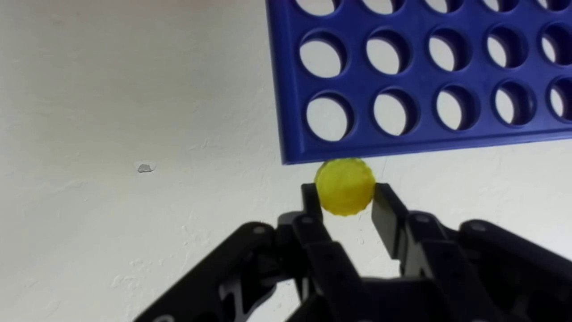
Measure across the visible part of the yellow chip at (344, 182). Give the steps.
Physical span ~ 2.9 cm
Opposite edges: (338, 159), (354, 214)
Span in the image = sqrt((354 - 338)**2 + (214 - 159)**2) = 57 px
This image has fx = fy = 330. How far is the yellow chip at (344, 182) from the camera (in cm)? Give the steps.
Depth = focal length * physical span / span in the image = 330 * 2.9 / 57 = 16.8 cm
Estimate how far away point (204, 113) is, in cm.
35.3
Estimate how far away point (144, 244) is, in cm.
32.5
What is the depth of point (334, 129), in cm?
39.9
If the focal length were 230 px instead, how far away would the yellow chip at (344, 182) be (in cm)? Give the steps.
Depth = focal length * physical span / span in the image = 230 * 2.9 / 57 = 11.7 cm
